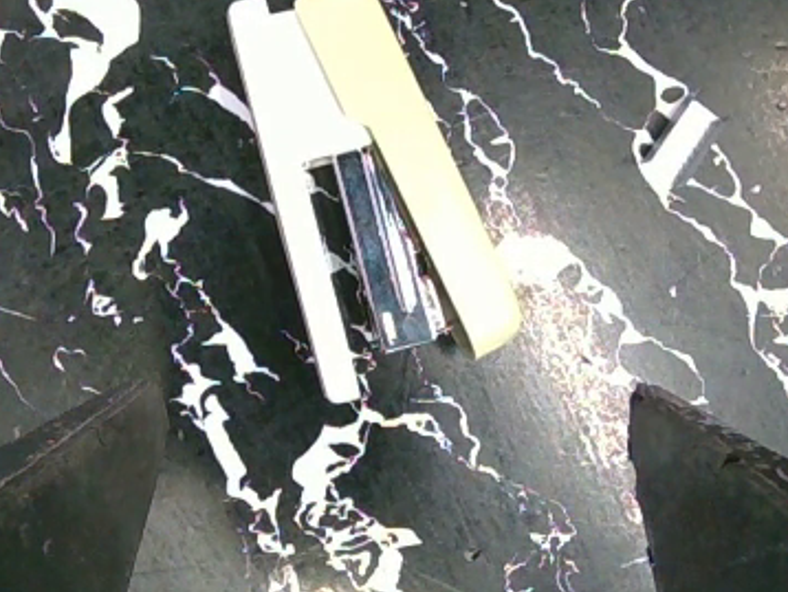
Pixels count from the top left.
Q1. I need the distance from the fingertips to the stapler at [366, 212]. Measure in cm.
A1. ~7.9 centimetres

